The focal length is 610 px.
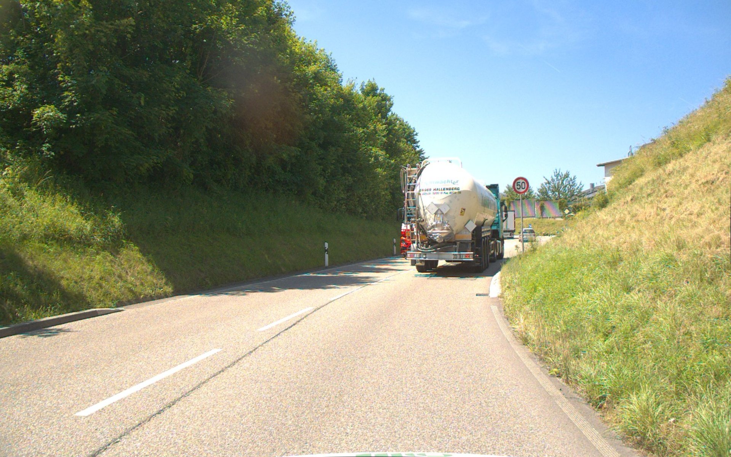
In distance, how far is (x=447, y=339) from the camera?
28.8 feet

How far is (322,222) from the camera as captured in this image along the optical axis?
33505 mm

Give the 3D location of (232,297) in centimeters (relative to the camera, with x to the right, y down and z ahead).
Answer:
(-324, 161, 1431)

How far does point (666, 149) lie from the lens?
59.2ft

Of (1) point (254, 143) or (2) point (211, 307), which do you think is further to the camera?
(1) point (254, 143)

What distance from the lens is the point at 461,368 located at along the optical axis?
6.93m

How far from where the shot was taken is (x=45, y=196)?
15034 mm

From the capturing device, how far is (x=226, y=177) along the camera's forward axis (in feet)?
89.5

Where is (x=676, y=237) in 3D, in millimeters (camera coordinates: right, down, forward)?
(3996, 154, 8050)

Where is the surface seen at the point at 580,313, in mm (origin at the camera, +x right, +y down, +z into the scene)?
(2563, 1033, 7523)

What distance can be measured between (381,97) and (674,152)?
125 ft

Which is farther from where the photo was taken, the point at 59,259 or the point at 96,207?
the point at 96,207

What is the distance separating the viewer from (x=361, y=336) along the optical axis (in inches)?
354

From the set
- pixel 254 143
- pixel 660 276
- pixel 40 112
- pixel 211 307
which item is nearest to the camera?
pixel 660 276

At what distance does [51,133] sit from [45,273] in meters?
5.02

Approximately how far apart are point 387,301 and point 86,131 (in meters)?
9.20

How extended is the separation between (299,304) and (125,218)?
662cm

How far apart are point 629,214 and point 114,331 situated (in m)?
10.4

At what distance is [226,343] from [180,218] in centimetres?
1258

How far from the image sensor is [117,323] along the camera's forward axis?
33.5 feet

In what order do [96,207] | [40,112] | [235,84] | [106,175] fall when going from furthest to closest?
[235,84] > [106,175] > [96,207] > [40,112]

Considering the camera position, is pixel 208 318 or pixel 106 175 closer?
pixel 208 318

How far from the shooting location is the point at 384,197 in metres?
47.8
